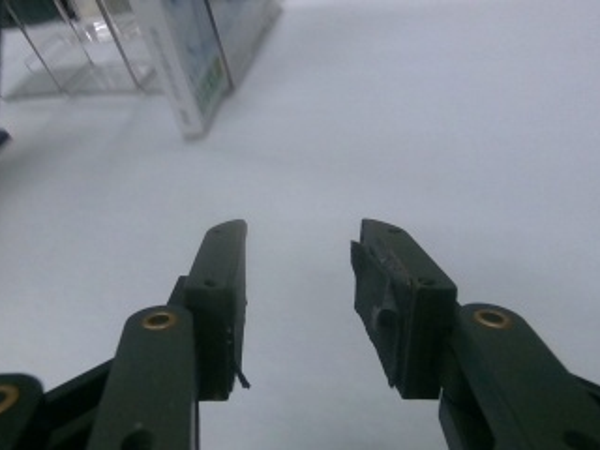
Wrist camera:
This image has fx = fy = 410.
The distance from the surface at (315,362) to the surface at (75,332) is 4.5 inches.
The surface at (242,188) sits 9.0 inches from the camera.
Weighing the surface at (449,139) against the surface at (315,362) for camera distance, the nearer is the surface at (315,362).
Straight-line distance, the surface at (242,188) to the surface at (473,315): 6.8 inches.
Measured from the camera, the surface at (32,164) is 10.9 inches away.
The surface at (315,355) has a depth from the camera of 6.4 inches.
Looking through the camera, the surface at (473,315) is about 2.8 inches away.
